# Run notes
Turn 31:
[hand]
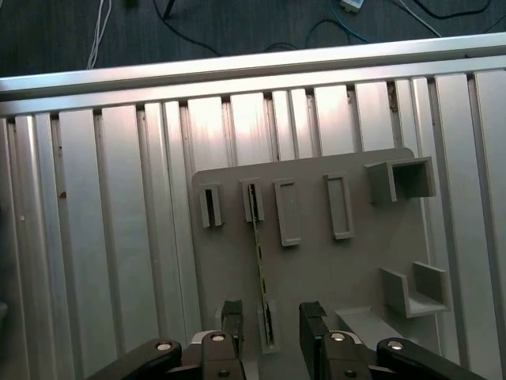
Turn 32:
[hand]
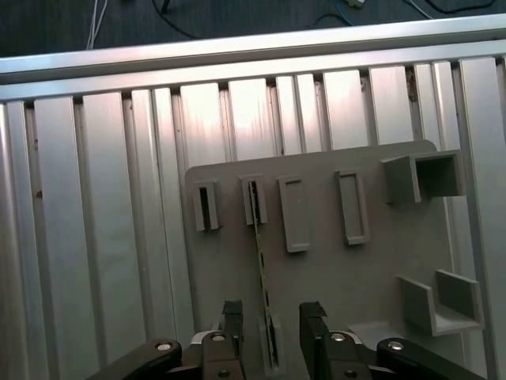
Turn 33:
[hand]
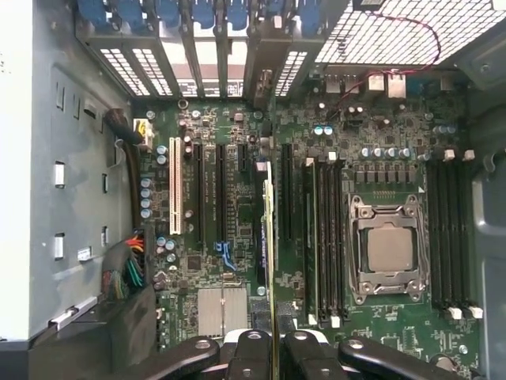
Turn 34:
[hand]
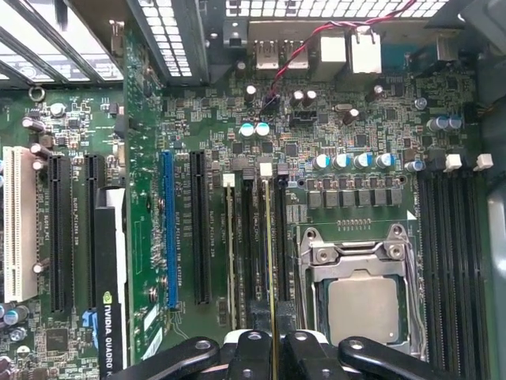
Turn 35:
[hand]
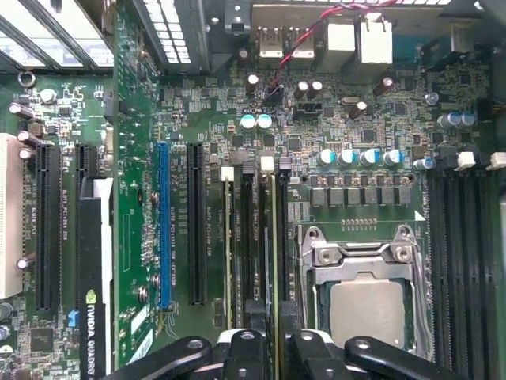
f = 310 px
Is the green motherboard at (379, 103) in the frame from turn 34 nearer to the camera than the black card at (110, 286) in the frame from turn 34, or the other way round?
the black card
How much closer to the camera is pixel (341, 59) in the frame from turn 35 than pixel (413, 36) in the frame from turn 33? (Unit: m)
0.055 m
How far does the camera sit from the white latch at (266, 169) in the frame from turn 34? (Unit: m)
about 0.177 m
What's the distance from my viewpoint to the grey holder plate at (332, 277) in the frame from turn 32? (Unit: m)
about 0.250 m
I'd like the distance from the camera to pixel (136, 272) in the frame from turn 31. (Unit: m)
about 0.285 m
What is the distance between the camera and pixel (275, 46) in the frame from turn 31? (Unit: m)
about 1.129 m
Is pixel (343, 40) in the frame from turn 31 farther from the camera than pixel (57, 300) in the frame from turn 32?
yep
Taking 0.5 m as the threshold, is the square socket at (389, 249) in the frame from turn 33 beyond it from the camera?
nope
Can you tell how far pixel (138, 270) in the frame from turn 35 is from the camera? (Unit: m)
about 0.129 m
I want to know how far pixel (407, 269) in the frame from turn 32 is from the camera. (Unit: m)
about 0.252 m
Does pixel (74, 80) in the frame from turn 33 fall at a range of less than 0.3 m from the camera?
yep
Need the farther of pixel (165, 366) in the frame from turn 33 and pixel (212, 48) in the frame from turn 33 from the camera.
pixel (212, 48) in the frame from turn 33
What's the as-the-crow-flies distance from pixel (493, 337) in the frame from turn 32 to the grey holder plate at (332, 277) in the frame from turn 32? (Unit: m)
about 0.149 m
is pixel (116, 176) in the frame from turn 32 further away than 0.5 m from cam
nope
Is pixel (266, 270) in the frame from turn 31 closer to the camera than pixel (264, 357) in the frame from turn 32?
nope
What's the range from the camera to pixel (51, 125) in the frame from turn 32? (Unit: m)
about 0.255 m
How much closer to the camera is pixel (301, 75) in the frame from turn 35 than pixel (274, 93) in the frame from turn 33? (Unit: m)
0.059 m
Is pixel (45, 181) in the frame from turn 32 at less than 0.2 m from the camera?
nope
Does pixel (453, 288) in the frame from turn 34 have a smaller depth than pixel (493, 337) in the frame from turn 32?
yep
